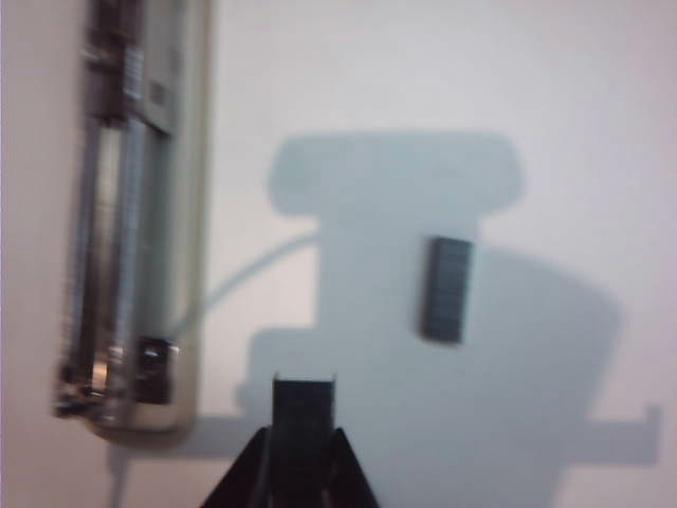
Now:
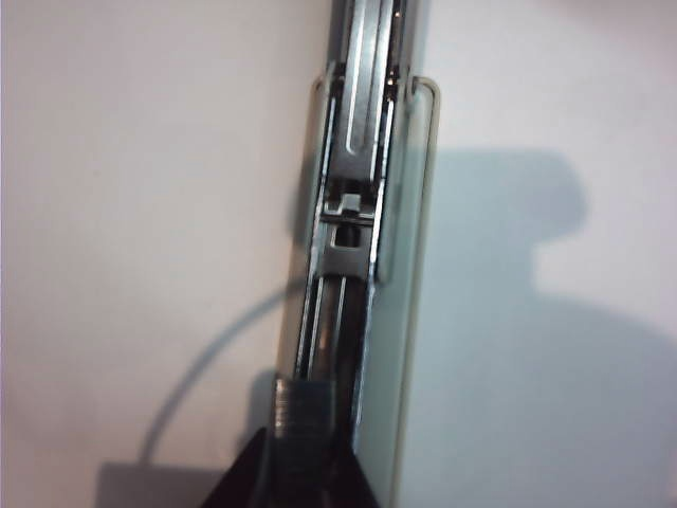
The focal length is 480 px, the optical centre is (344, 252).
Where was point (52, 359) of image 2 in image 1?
out of view
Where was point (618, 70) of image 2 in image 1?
out of view
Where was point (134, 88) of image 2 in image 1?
out of view
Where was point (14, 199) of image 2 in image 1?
out of view
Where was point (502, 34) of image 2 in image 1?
out of view
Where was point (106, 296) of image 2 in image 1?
out of view
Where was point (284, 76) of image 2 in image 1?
out of view
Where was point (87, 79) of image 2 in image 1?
out of view
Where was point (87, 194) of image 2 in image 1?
out of view
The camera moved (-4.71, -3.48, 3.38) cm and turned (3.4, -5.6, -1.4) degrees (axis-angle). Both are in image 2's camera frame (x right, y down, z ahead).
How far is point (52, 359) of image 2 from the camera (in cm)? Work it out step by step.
Match in image 1: out of view, so can't triangulate
Depth ~ 14.8 cm
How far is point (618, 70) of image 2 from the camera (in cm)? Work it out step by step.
Match in image 1: out of view, so can't triangulate
Depth ~ 13.3 cm
